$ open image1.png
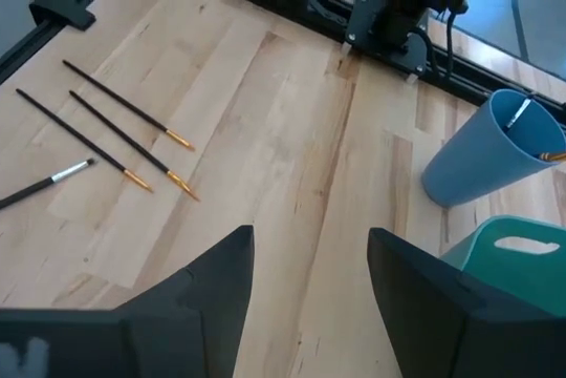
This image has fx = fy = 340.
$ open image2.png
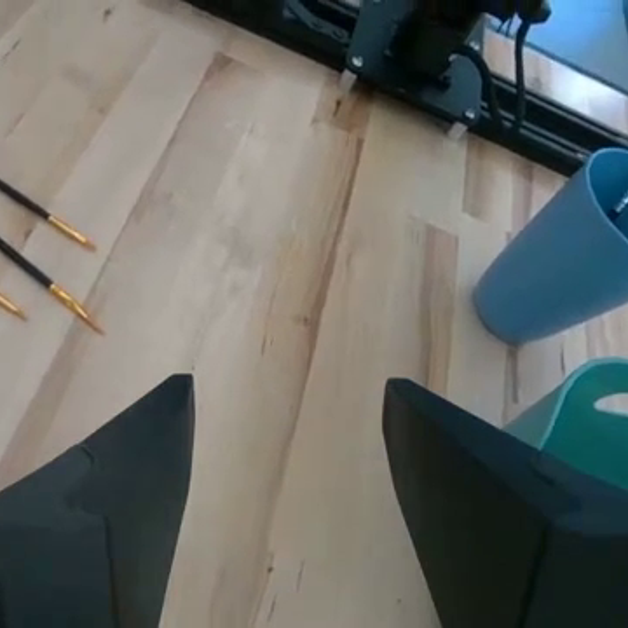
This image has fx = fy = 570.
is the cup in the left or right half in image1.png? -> Right.
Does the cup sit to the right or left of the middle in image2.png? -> Right.
